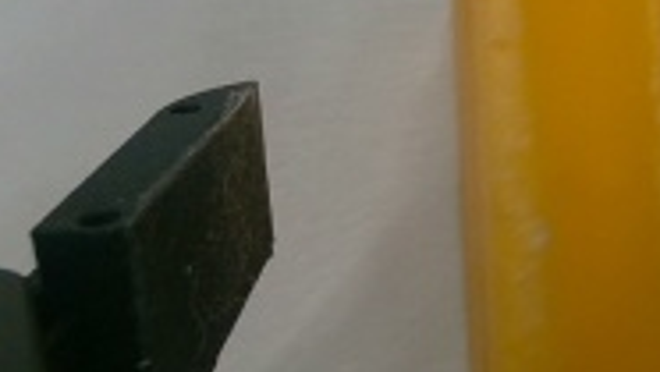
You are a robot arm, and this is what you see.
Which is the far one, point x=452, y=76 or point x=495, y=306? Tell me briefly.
Point x=452, y=76, I'd say.

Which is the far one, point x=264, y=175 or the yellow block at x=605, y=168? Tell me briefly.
Point x=264, y=175, I'd say.

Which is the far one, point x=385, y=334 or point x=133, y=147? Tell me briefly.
Point x=385, y=334, I'd say.

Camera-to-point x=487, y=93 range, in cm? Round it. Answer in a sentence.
It's 9 cm away.

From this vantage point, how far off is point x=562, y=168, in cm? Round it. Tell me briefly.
Around 9 cm.

